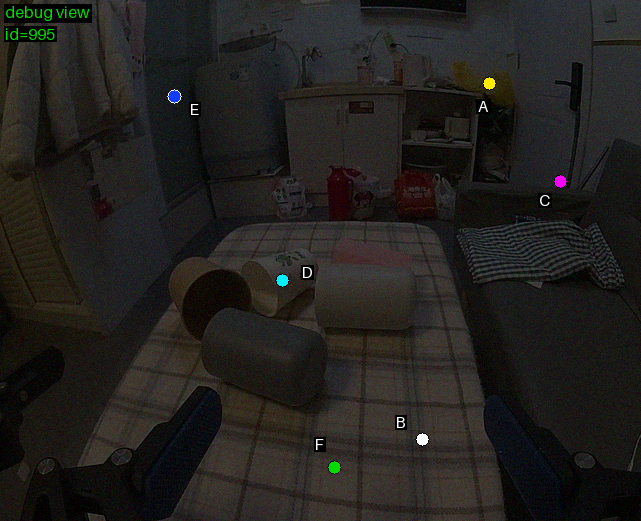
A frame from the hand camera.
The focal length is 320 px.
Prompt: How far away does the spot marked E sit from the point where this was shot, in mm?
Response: Roughly 1586 millimetres.

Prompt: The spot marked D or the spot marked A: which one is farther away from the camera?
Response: The spot marked A.

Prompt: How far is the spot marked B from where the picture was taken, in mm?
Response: Roughly 221 millimetres.

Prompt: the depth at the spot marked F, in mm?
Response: Roughly 209 millimetres.

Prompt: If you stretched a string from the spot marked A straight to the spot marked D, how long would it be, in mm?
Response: Roughly 2031 millimetres.

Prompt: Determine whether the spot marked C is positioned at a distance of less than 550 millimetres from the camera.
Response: No.

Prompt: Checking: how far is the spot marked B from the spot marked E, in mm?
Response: Roughly 2042 millimetres.

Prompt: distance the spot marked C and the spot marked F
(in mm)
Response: Roughly 1638 millimetres.

